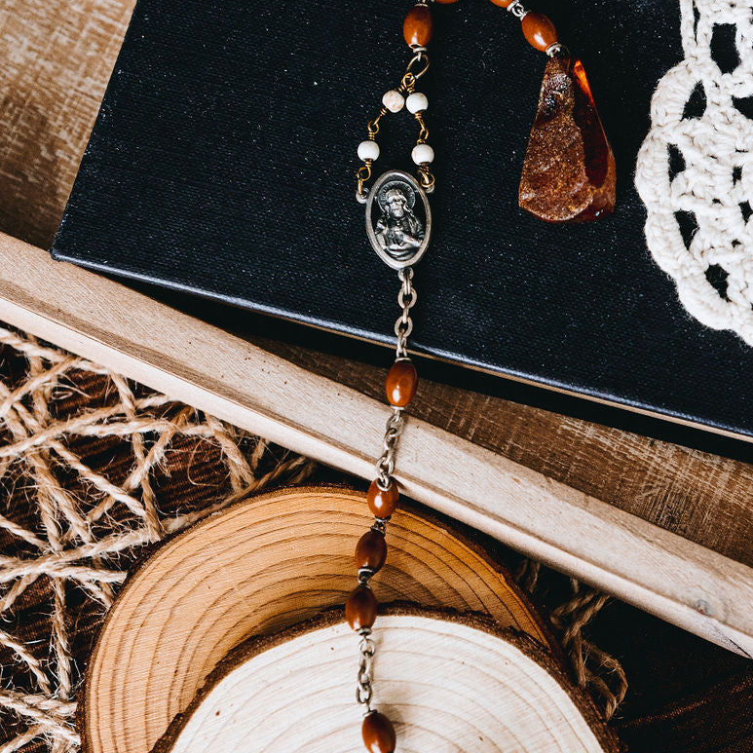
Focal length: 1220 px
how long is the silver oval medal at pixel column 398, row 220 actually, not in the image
About 0.018 m, I think.
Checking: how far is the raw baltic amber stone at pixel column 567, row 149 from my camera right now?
Looks like 0.219 m.
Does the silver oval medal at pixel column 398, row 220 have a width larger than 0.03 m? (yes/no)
No.
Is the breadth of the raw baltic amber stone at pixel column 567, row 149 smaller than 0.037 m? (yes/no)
Yes.
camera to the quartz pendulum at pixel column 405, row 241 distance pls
Looks like 0.228 m.
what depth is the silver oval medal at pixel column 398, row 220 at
Close to 0.228 m.
